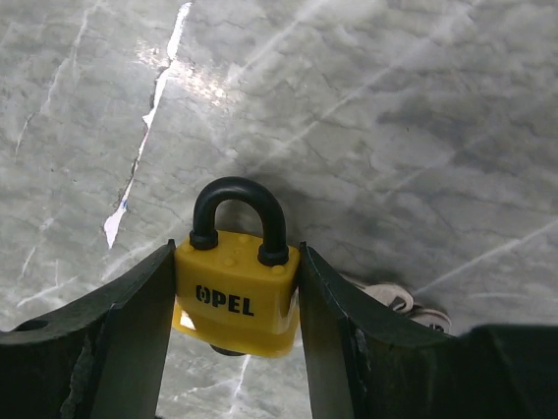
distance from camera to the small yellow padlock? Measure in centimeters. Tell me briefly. Estimated at 12.9 centimeters.
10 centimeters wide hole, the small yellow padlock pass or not yes
